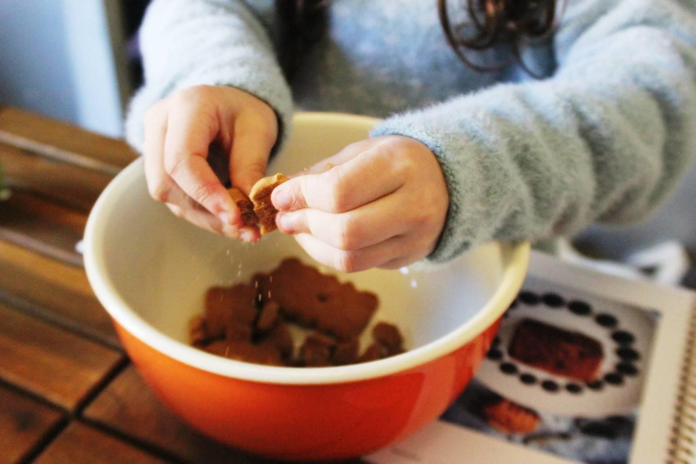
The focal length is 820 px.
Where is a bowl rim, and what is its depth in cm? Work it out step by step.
Position in the image: (282, 373)
Opposite edges: (87, 275), (487, 328)
Size in pixels = sqrt((487 - 87)**2 + (328 - 275)**2) = 403 px
True size ~ 21.5 cm
Depth = focal length * true size / size in pixels = 820 * 21.5 / 403 = 43.7 cm
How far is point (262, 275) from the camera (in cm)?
60.4
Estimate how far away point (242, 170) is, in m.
0.492
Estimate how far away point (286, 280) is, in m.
0.593
